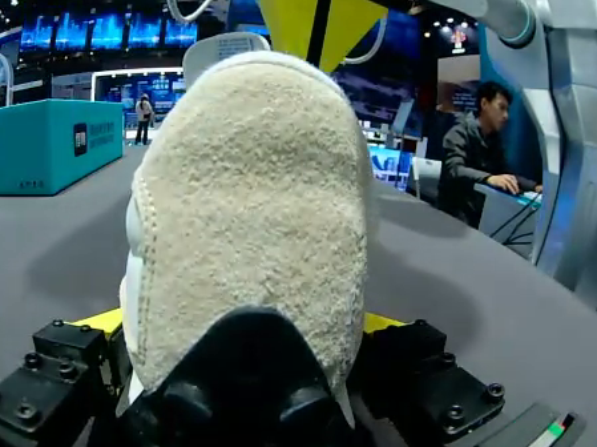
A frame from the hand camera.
In this image, the depth of point (452,85) is roughly 3.5 metres.
From the lens, point (454,250) is about 0.3 metres away.
As the crow flies, point (439,76) to point (398,301) is 4.7 metres.
